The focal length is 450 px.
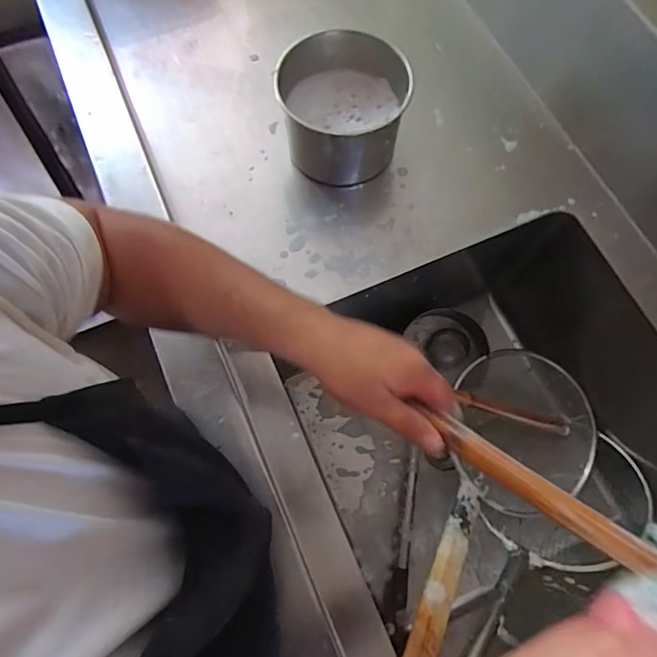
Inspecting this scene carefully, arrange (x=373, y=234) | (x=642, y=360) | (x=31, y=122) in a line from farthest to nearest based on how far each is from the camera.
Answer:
1. (x=31, y=122)
2. (x=642, y=360)
3. (x=373, y=234)

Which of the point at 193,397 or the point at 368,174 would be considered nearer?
the point at 193,397

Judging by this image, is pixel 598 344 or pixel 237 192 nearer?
pixel 237 192

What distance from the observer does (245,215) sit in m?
0.644

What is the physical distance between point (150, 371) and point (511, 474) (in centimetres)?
40.5

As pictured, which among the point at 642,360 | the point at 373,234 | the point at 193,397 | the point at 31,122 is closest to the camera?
the point at 193,397

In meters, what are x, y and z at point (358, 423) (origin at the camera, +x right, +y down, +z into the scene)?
(0.056, 0.176, 0.833)

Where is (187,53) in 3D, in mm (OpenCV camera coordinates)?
(-246, -482, 793)

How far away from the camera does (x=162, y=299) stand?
38.8cm

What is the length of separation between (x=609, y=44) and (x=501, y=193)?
259 mm

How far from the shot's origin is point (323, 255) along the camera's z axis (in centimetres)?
62.6

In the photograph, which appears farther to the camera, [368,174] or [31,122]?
[31,122]

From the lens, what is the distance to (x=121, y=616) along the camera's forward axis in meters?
0.219

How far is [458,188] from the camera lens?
65.5 cm

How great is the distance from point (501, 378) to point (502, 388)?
20 millimetres

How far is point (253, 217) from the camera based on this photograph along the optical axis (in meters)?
0.642

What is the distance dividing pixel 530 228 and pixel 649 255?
0.150 m

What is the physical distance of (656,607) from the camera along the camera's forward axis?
10.94 inches

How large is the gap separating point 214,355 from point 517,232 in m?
0.456

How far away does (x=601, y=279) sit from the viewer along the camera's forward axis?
2.544ft

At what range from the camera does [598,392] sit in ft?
2.687

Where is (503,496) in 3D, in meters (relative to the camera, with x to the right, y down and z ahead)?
(0.290, 0.277, 0.751)

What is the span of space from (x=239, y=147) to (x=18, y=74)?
0.854m
